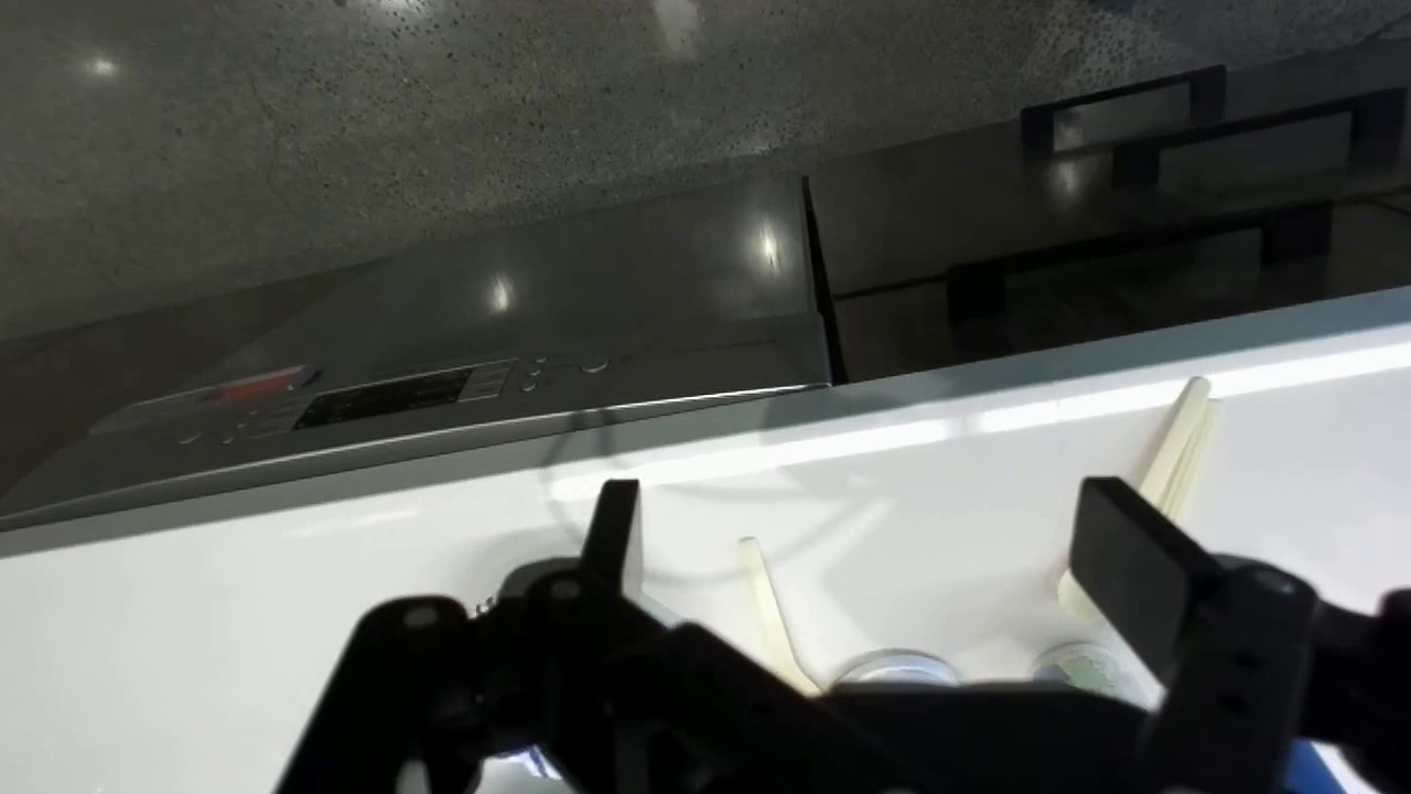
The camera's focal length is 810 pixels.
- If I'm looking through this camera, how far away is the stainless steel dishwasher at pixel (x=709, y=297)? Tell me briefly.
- The stainless steel dishwasher at pixel (x=709, y=297) lies at roughly 0.623m from the camera.
